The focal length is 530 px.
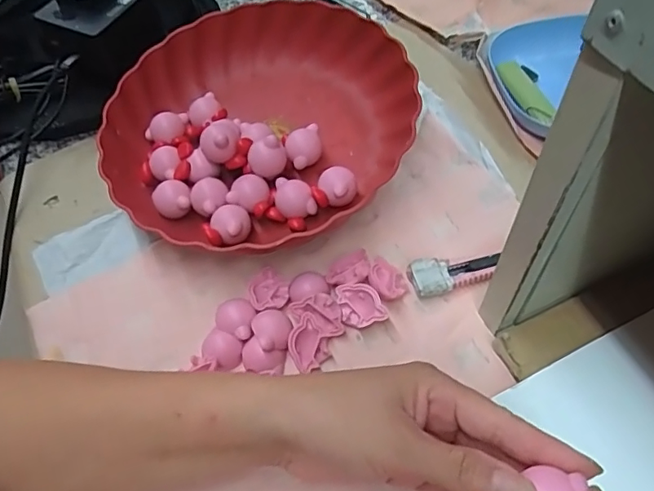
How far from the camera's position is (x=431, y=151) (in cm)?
44.3

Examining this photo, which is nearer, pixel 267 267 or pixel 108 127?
pixel 267 267

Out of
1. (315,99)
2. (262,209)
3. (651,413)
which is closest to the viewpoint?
(651,413)

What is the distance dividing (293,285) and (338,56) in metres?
0.225

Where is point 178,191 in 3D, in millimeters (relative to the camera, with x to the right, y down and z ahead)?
(-113, -41, 404)

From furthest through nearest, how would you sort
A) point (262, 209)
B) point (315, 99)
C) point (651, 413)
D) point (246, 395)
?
point (315, 99)
point (262, 209)
point (651, 413)
point (246, 395)

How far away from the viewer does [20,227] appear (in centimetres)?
43.2

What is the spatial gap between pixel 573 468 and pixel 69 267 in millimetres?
355

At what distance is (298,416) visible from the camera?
247 mm

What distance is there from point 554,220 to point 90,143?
0.404 metres

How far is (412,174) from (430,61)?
15.7 centimetres

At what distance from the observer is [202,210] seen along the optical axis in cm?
39.3

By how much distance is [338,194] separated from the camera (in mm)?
384

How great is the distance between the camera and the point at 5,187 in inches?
18.75

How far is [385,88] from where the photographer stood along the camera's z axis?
0.445 meters

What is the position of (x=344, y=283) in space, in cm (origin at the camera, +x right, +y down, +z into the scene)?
(1.2, 2.6, 36.3)

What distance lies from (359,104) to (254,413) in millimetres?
294

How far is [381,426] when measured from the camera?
242mm

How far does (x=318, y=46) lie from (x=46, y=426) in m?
0.370

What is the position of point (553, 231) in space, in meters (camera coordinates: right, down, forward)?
(0.107, -0.007, 0.250)

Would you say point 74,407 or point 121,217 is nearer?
point 74,407

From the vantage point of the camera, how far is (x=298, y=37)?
0.483 metres

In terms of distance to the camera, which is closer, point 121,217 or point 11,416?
point 11,416
